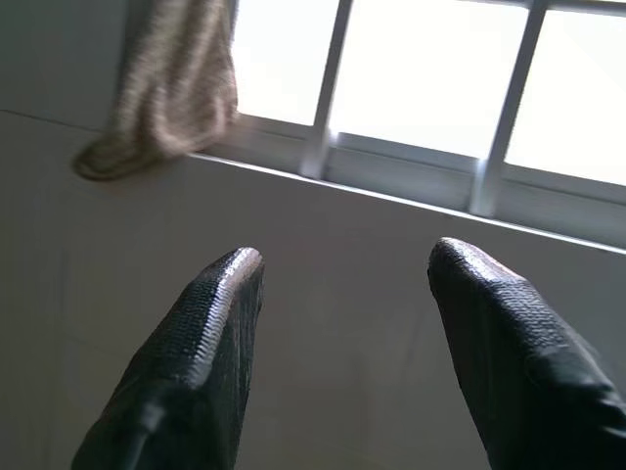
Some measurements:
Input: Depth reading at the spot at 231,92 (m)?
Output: roughly 0.386 meters
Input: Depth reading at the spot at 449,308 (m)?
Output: roughly 0.089 meters
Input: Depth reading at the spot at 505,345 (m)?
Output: roughly 0.063 meters
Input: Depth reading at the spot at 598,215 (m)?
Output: roughly 0.348 meters
